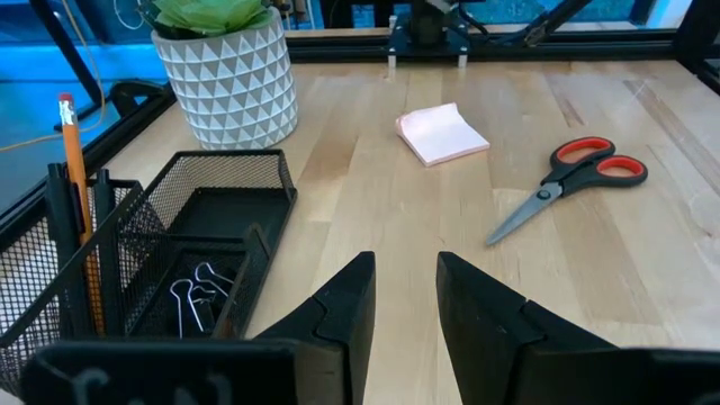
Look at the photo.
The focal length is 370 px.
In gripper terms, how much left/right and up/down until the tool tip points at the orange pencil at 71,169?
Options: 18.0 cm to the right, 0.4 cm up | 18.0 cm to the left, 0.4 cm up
18.0 cm to the left, 0.4 cm up
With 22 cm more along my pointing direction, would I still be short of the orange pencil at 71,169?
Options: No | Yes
No
